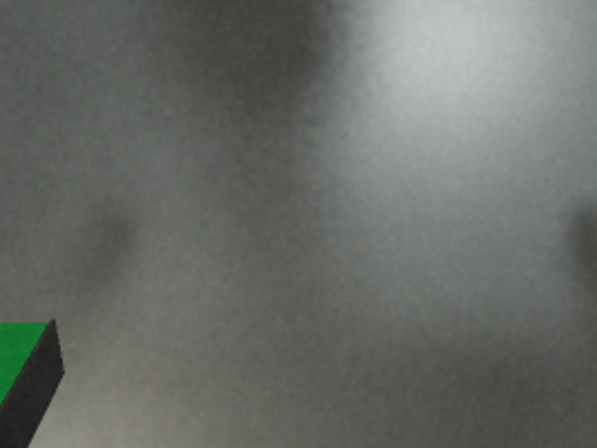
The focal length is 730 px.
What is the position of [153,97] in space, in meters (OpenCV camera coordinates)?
(-0.045, -0.039, 0.223)

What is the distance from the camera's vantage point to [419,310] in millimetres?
231

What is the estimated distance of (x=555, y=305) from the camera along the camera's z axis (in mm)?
225

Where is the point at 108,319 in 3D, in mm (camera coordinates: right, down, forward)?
(-63, 31, 244)

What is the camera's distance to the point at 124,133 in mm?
227

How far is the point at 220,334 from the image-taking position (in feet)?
0.790

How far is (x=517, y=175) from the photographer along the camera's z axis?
8.53 inches

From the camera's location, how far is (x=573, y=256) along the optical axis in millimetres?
221

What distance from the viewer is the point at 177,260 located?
23.6 centimetres

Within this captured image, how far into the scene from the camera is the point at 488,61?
0.209 metres

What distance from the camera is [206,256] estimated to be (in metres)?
0.234
